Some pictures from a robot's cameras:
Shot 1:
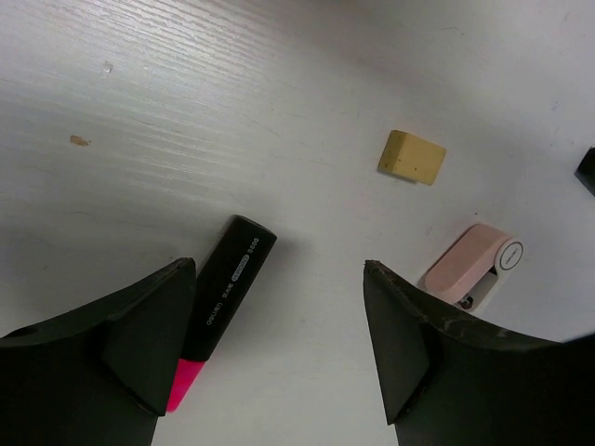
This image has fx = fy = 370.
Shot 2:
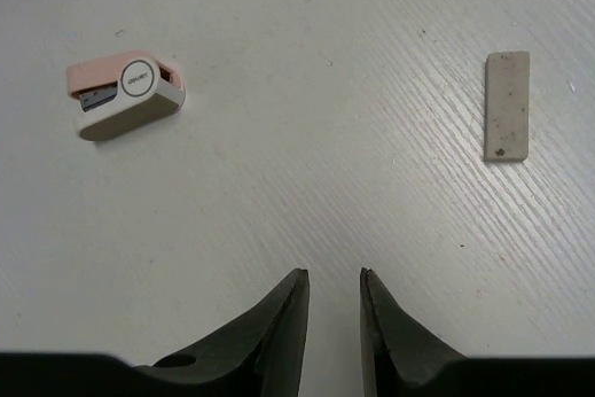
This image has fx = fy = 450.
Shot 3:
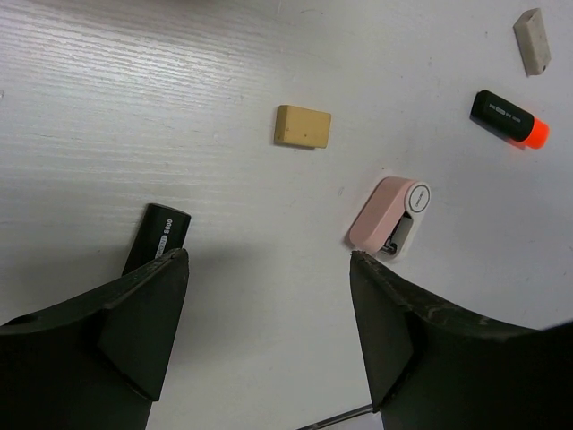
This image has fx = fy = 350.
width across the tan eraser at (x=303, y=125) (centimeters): 2
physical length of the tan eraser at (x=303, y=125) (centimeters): 3
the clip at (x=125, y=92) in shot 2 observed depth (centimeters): 25
